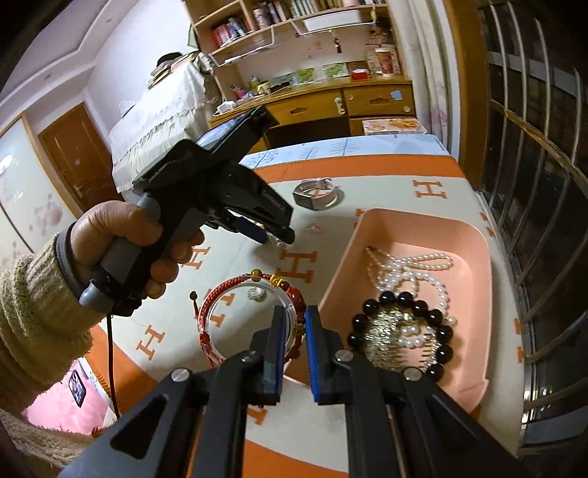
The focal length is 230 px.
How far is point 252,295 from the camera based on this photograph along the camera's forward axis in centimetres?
24.7

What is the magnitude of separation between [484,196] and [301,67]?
1.402 meters

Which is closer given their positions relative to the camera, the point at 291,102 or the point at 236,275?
the point at 236,275

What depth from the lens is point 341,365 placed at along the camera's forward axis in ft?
0.243

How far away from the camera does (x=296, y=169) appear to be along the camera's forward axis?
1.397 ft

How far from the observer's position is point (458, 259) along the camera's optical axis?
0.628ft

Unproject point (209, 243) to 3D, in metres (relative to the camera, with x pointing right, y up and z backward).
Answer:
(-0.138, 0.016, -0.345)

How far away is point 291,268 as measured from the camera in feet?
0.850

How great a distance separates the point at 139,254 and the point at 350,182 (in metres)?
0.311

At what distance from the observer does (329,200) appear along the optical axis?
31.2 cm

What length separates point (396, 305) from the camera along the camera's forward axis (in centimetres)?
17.2

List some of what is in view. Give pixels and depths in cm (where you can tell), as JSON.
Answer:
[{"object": "pink tray", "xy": [474, 243], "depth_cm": 16.4}, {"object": "pearl necklace", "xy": [412, 272]}, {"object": "red cord bracelet", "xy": [221, 313]}, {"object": "black bead bracelet", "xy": [401, 327]}, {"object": "wooden dresser", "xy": [331, 107], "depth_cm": 93.1}]

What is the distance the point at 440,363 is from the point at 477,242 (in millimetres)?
117

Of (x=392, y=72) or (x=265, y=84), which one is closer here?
(x=392, y=72)

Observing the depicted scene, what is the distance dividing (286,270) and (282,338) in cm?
16.9

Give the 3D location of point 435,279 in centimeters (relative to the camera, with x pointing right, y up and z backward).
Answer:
(13.6, -2.5, -18.6)

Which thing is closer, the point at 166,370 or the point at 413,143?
the point at 166,370

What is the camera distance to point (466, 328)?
0.146 m
